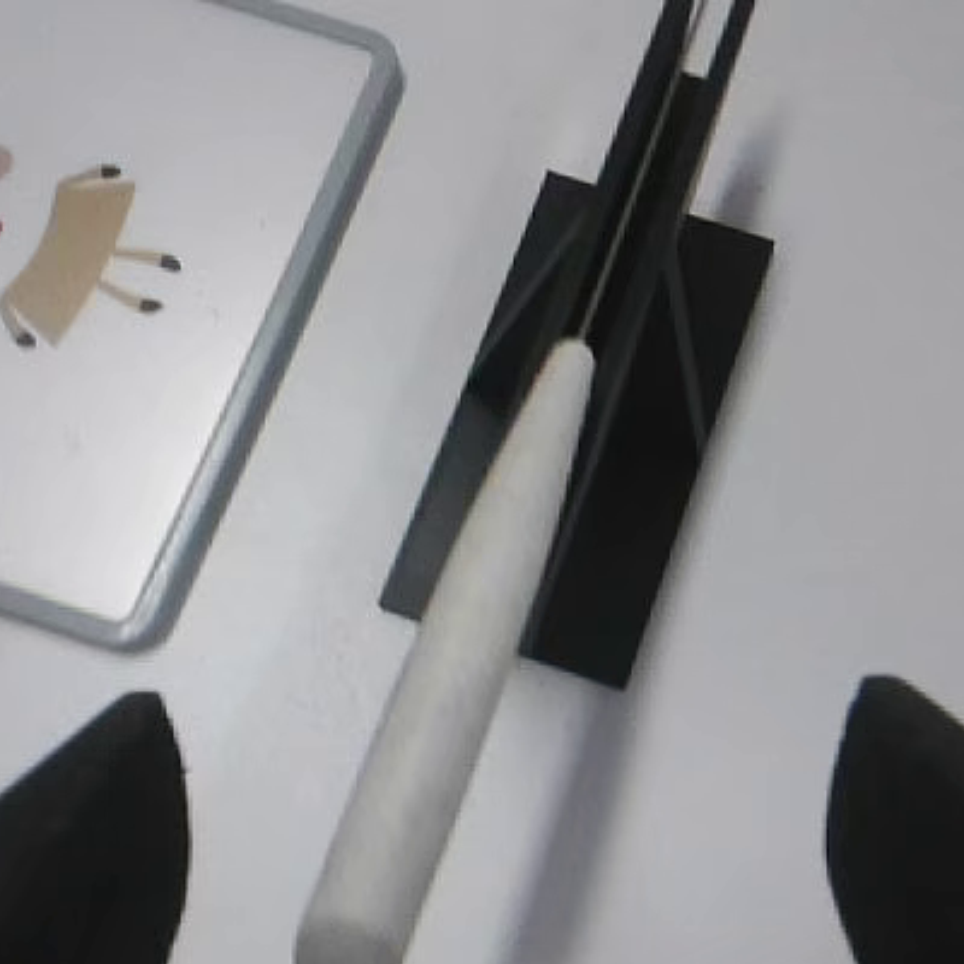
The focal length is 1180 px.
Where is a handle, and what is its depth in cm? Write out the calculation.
Location: (461, 649)
Opposite edges: (407, 651), (501, 688)
Size in pixels = sqrt((501 - 407)^2 + (688 - 651)^2) = 101 px
Physical size: about 1.8 cm
Depth = focal length * physical size / size in pixels = 1180 * 1.8 / 101 = 21.0 cm
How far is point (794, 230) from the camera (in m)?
0.382
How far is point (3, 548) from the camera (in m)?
0.352
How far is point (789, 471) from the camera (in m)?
0.364
